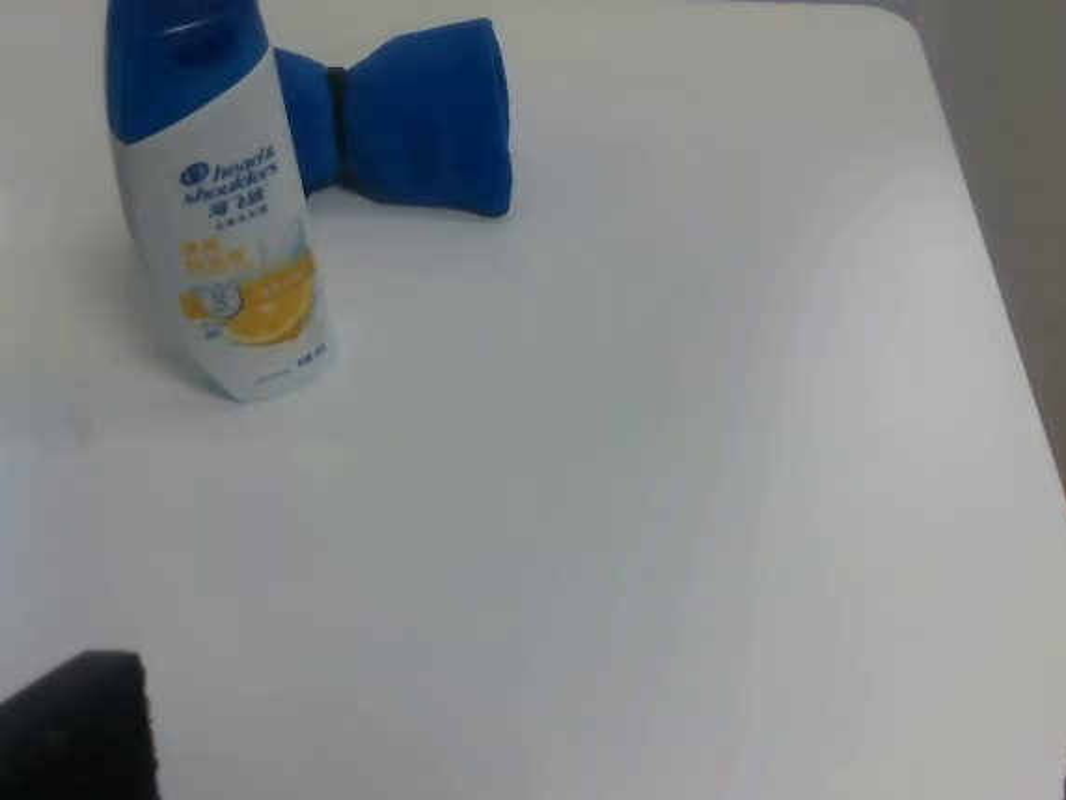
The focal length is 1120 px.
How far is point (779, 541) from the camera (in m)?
0.423
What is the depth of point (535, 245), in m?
0.513
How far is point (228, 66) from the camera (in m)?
0.337
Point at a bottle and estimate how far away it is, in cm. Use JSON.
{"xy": [213, 200], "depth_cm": 36.7}
